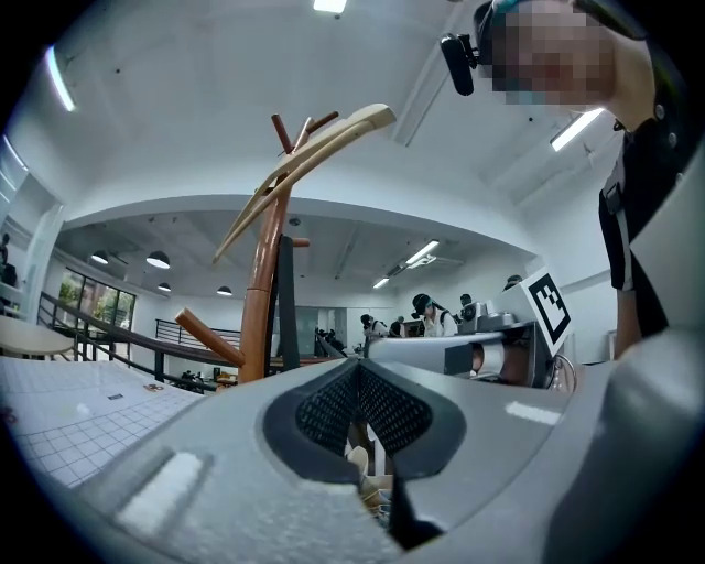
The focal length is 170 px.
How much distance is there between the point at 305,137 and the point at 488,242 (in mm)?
2366

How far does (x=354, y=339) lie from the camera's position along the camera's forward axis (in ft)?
16.87

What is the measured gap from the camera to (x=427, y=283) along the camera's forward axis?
5.05 m

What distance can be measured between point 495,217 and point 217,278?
739.9 cm

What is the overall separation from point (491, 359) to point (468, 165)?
309.6cm

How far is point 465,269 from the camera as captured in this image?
380.7 cm

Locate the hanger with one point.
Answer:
(303, 160)

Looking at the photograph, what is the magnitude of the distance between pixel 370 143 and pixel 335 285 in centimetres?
424.1

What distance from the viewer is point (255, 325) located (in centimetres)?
18.0

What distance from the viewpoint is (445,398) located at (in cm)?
5.4

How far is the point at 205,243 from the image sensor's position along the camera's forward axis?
3.66 meters

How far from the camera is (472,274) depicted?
3.60 meters

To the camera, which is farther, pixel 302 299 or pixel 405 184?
pixel 302 299

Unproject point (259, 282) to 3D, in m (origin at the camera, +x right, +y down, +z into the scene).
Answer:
(-0.122, 0.005, 0.197)

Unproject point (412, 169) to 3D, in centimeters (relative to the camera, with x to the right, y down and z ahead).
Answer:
(69.1, -130.2, 171.2)

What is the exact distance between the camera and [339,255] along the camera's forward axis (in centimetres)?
455.0

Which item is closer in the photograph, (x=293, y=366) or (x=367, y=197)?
(x=293, y=366)

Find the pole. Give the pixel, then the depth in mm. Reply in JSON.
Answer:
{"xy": [262, 296], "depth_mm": 196}

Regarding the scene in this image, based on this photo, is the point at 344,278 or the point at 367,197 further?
the point at 344,278
